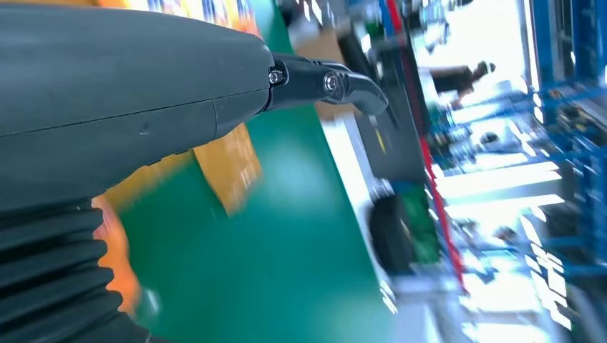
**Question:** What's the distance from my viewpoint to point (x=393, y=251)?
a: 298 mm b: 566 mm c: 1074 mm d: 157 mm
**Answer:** c: 1074 mm

